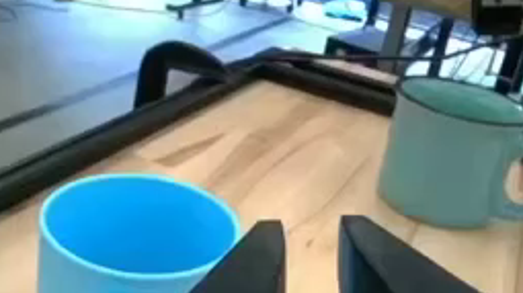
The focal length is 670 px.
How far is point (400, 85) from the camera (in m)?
0.558
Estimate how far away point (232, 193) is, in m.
0.529
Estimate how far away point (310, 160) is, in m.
0.613
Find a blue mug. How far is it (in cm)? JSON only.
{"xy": [138, 230], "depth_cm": 32.9}
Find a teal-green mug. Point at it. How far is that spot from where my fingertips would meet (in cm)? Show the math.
Where the fingertips would meet: pixel (308, 248), depth ≈ 11.0 cm
Teal-green mug: pixel (456, 146), depth ≈ 50.7 cm
Ahead = object depth - fingertip depth = 50.7 - 11.0 = 39.7 cm
Right of the fingertips ≈ 15.0 cm
Down from the fingertips ≈ -0.8 cm
Total distance = sqrt(ahead^2 + right^2 + down^2) = sqrt(39.7^2 + 15.0^2 + (-0.8)^2) = 42.4 cm
